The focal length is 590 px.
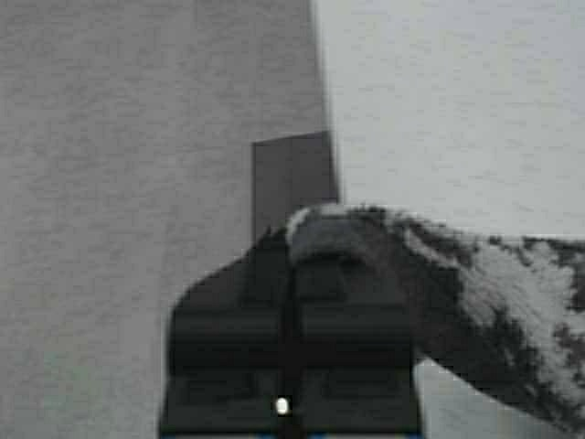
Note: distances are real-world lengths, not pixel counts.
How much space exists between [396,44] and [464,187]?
0.112 m

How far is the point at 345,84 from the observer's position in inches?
12.53

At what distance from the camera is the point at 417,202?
260 mm

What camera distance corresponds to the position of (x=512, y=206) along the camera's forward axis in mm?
250

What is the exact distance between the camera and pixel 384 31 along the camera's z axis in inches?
13.44

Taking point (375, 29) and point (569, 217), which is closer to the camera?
point (569, 217)

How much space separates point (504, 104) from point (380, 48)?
8.1cm

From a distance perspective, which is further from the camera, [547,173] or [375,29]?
[375,29]

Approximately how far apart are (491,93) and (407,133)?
0.049 meters

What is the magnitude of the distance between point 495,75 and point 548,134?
0.049 m

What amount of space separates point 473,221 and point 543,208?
0.098 ft

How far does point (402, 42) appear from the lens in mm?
332

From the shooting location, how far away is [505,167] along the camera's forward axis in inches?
10.36

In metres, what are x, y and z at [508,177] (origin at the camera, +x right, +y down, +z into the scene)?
(0.088, -0.012, 0.259)

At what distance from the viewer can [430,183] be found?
265 mm

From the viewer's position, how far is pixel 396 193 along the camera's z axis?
0.265 metres

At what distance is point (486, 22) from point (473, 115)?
0.077 meters

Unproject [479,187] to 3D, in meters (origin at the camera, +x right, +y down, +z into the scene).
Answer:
(0.074, -0.008, 0.259)

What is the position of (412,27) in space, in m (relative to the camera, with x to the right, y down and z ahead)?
(0.059, -0.103, 0.339)

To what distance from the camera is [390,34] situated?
0.339 metres

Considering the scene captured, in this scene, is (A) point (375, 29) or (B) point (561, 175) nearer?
(B) point (561, 175)
